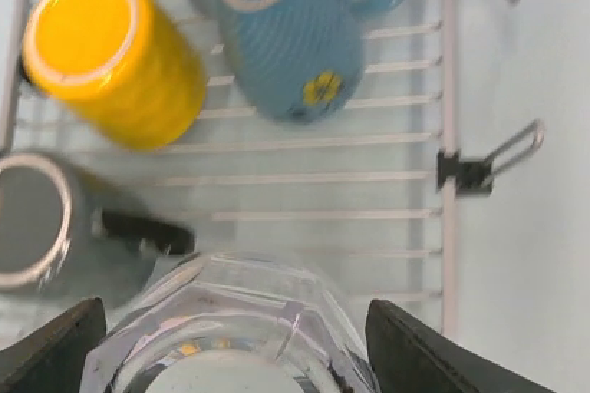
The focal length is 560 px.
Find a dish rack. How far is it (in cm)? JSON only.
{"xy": [353, 192], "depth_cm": 38.2}
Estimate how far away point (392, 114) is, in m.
0.383
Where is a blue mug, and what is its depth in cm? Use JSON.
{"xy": [289, 20], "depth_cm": 27.1}
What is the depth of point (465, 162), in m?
0.309
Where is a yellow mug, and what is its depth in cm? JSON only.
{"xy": [105, 50], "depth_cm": 30.4}
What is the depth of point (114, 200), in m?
0.323
